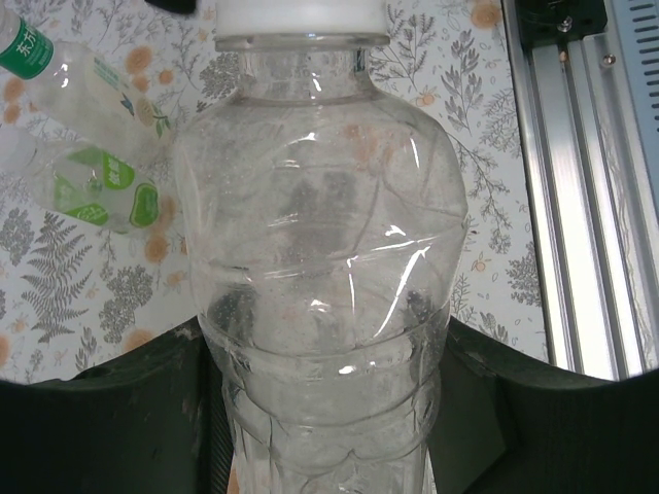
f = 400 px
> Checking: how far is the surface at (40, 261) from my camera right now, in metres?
0.471 metres.
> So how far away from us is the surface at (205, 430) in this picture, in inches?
3.9 inches.
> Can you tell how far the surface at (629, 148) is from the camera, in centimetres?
33.6 centimetres.
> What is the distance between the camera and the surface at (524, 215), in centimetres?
34.4 centimetres.
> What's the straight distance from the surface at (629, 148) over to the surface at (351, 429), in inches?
14.9 inches.
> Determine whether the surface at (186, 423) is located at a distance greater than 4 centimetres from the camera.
Yes.
